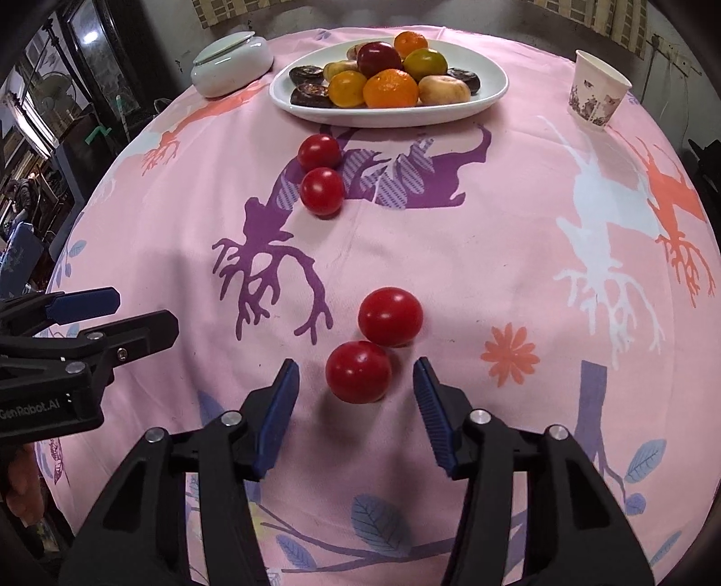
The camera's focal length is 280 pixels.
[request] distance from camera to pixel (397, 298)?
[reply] 12.8 cm.
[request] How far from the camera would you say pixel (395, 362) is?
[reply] 13.6 cm.
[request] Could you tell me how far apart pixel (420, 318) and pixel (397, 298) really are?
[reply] 1.5 cm.
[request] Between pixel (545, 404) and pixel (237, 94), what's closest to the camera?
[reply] Pixel (545, 404).
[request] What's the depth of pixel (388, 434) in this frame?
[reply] 12.2 cm.
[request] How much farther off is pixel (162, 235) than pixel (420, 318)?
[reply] 7.3 cm.
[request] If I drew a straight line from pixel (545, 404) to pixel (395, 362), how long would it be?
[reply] 8.6 cm.
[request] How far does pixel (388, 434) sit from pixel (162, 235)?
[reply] 23.9 cm.
